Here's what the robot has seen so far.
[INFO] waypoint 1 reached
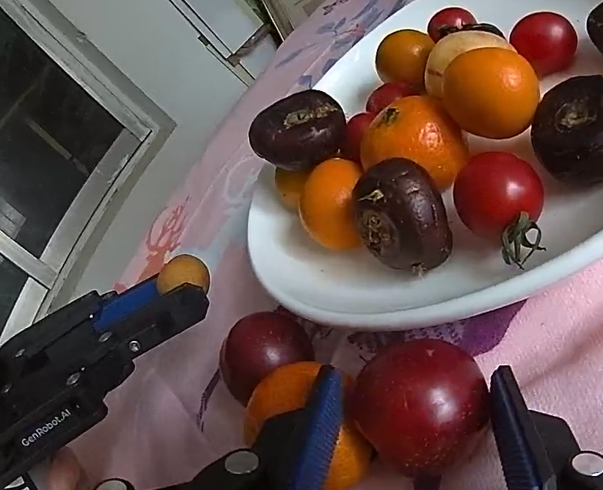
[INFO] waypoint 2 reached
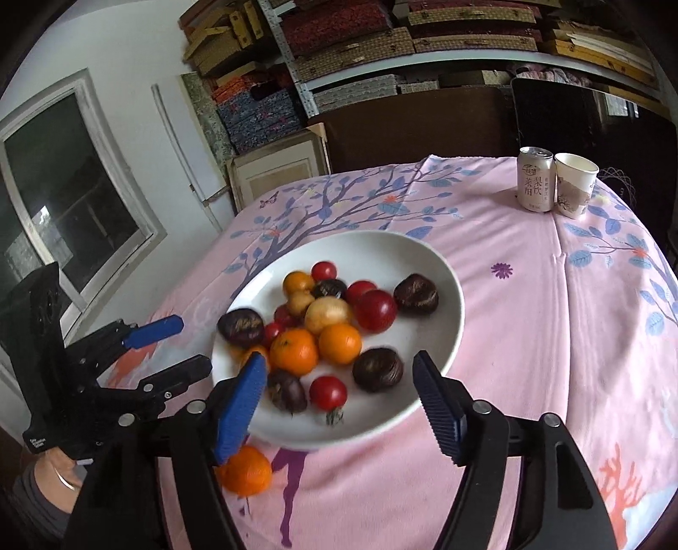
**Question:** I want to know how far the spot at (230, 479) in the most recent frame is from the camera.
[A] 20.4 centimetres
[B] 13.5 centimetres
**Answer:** [B] 13.5 centimetres

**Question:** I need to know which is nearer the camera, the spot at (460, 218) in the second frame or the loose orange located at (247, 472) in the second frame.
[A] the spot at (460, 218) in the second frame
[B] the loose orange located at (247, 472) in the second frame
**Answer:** [B] the loose orange located at (247, 472) in the second frame

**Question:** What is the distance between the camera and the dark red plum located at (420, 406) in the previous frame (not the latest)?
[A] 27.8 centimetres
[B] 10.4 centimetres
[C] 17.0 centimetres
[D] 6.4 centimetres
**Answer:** [B] 10.4 centimetres

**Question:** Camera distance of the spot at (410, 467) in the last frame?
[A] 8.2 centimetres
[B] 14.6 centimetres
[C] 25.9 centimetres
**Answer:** [B] 14.6 centimetres

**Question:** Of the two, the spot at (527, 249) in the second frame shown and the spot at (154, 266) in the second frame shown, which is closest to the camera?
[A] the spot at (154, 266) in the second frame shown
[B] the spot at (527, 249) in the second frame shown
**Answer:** [B] the spot at (527, 249) in the second frame shown

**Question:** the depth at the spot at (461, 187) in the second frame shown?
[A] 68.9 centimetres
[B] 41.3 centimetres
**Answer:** [B] 41.3 centimetres

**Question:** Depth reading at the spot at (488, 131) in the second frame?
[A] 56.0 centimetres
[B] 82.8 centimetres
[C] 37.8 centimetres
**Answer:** [B] 82.8 centimetres

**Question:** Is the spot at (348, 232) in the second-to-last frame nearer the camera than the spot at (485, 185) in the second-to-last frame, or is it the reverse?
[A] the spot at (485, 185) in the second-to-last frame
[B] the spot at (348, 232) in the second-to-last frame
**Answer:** [A] the spot at (485, 185) in the second-to-last frame

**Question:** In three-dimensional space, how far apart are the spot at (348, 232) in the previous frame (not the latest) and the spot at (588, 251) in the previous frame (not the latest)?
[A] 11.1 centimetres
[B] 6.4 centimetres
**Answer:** [A] 11.1 centimetres

